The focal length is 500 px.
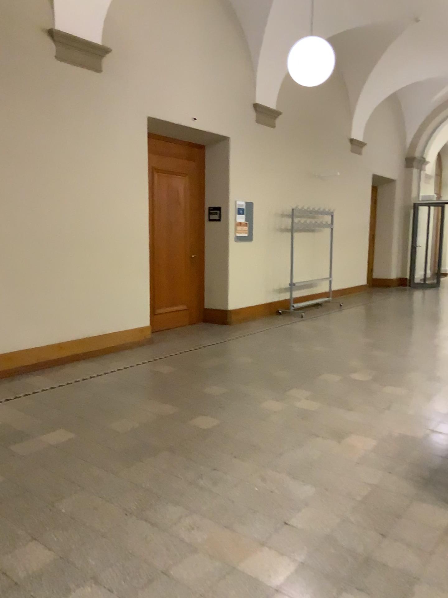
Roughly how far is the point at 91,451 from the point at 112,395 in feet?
3.42

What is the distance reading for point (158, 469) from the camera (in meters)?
2.79

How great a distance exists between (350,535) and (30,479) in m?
1.67

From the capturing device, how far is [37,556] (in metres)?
2.04

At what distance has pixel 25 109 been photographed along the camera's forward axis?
4629mm

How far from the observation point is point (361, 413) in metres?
3.66

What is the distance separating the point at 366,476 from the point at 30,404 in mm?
2523

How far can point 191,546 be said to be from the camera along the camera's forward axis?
2113mm

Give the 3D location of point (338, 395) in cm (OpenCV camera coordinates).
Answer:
(94, 84, 406)

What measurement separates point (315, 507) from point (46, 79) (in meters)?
4.43

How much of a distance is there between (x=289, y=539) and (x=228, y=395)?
75.6 inches

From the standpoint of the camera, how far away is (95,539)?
84.9 inches

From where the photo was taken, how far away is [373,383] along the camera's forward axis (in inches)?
171

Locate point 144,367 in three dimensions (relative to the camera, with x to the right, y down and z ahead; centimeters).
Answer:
(-77, 73, 488)

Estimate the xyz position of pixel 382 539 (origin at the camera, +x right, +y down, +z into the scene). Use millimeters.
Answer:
(699, 1081, 2168)

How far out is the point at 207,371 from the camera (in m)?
4.73

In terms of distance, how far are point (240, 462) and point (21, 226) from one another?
3.15 meters

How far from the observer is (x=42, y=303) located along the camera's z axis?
489 centimetres
